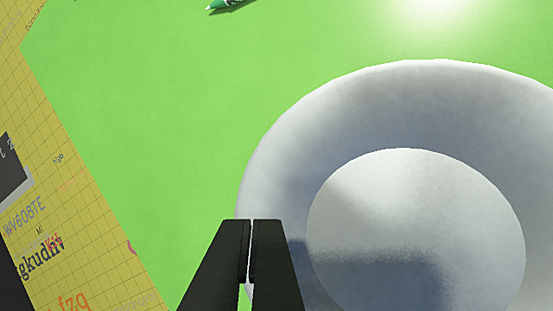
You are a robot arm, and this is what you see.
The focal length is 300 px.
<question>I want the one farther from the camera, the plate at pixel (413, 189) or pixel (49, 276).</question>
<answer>Pixel (49, 276)</answer>
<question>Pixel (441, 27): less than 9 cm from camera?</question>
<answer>No</answer>
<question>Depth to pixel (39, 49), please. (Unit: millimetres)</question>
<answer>224 mm</answer>
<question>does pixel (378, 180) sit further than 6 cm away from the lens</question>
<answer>Yes</answer>
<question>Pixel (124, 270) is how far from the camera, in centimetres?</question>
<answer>21.7 cm</answer>
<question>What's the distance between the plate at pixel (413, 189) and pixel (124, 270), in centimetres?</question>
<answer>20.3 cm</answer>
